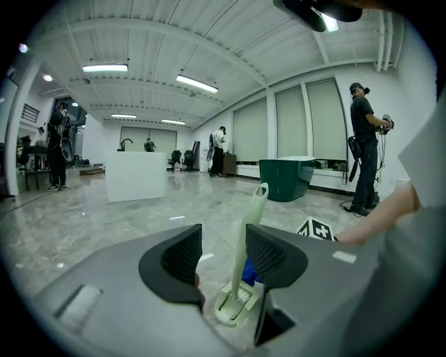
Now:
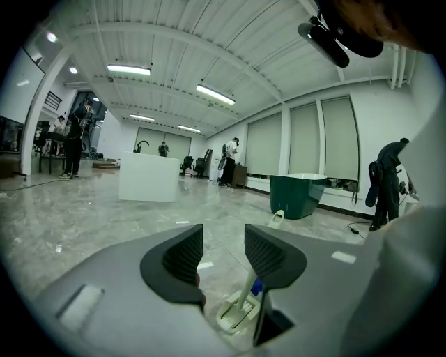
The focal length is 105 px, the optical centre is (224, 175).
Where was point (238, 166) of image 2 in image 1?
[227, 155]
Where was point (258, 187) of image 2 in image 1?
[248, 174]
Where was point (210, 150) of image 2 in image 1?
[198, 142]
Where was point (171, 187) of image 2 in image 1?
[160, 182]
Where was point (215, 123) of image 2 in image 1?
[200, 113]
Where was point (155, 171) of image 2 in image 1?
[141, 168]
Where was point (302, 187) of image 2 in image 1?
[292, 170]
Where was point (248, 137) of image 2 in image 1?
[234, 124]
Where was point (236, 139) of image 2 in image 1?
[223, 128]
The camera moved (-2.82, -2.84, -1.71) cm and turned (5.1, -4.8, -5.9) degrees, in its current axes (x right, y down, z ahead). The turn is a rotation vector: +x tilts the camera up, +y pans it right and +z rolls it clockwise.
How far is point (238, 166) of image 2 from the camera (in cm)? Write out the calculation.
In image 1: (227, 155)
Lens distortion: small
Corrected for the turn = (227, 155) rotated by (-5.1, 4.8, 5.9) degrees = (237, 165)
Disparity in x = 237 - 238 = -1 px, too small to triangulate
Estimated depth ≈ 324.7 cm
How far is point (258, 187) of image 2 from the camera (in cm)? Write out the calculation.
In image 1: (248, 174)
Lens distortion: small
Corrected for the turn = (248, 174) rotated by (-5.1, 4.8, 5.9) degrees = (257, 186)
Disparity in x = 257 - 258 = -1 px, too small to triangulate
Estimated depth ≈ 308.3 cm
